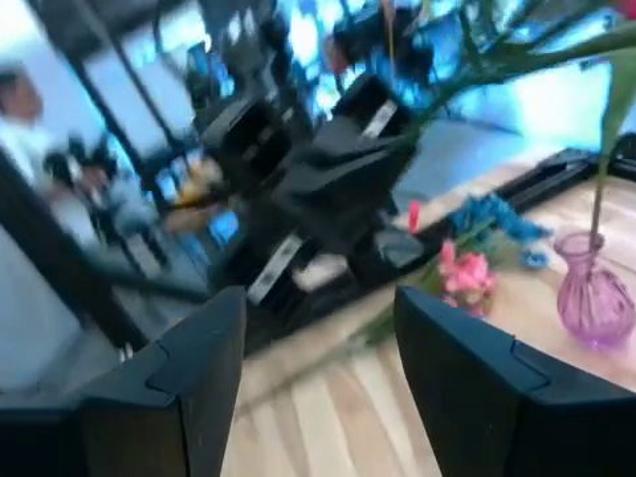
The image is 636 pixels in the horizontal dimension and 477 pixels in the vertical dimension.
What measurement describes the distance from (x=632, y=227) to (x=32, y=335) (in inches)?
143.73

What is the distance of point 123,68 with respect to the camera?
2.303 metres

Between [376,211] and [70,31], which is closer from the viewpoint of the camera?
[376,211]

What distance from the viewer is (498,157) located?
278.7 centimetres

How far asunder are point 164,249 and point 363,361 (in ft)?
4.526

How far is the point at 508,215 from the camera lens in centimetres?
54.6

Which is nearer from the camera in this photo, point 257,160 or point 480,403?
point 480,403

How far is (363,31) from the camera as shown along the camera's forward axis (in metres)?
3.738

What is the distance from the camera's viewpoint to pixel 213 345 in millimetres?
73

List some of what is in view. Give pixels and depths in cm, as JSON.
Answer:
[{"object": "person", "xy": [13, 98], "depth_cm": 227.5}]

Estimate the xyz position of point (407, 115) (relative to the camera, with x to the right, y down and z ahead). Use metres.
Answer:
(0.062, -0.086, 0.305)

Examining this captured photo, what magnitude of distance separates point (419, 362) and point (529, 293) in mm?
480

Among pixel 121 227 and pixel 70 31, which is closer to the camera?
pixel 121 227

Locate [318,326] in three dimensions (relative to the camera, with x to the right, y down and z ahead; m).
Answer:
(0.000, 0.129, 0.636)

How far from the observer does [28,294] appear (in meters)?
3.167

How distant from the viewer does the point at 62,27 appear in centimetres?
222.3

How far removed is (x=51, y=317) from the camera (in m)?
3.294

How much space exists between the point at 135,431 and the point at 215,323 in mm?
37
